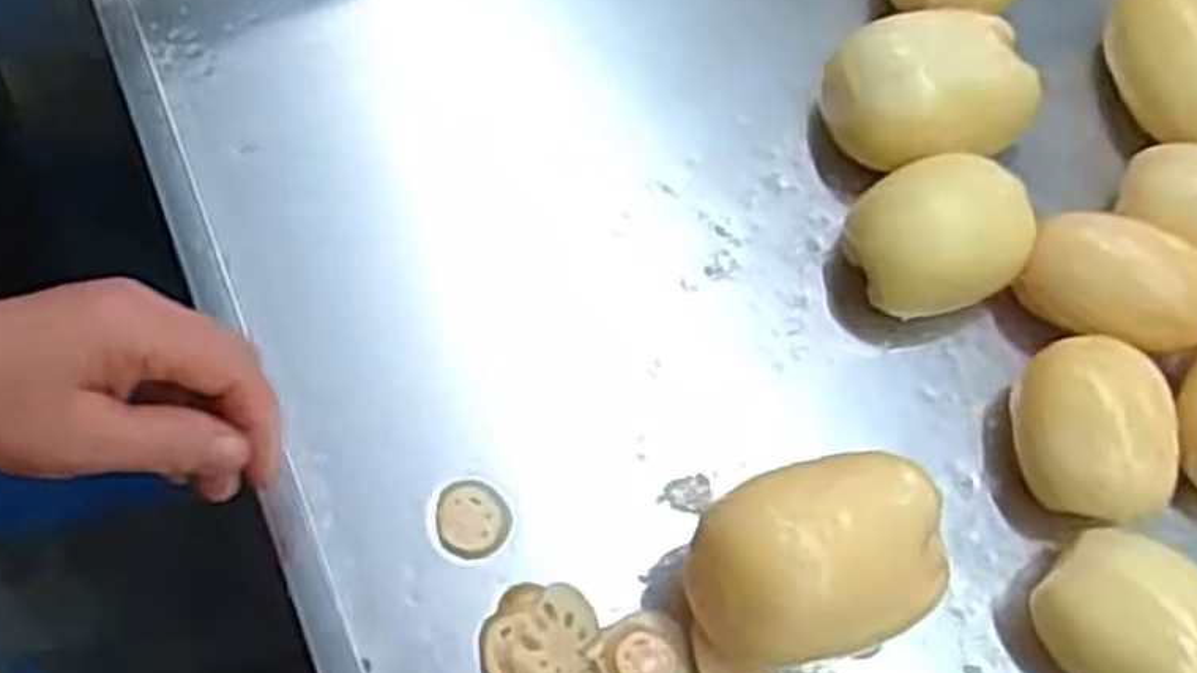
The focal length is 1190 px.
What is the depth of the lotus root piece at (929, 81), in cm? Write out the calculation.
Endpoints: (817, 92), (1042, 92)
Actual size ~ 11.3 cm
Size in the image = 1042 - 817 = 225 px
Depth = focal length * actual size / size in the image = 1190 * 11.3 / 225 = 59.8 cm
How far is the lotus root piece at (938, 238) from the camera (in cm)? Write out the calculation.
Endpoints: (839, 238), (1036, 237)
Actual size ~ 9.3 cm
Size in the image = sqrt((1036 - 839)**2 + (238 - 237)**2) = 197 px
Depth = focal length * actual size / size in the image = 1190 * 9.3 / 197 = 56.2 cm
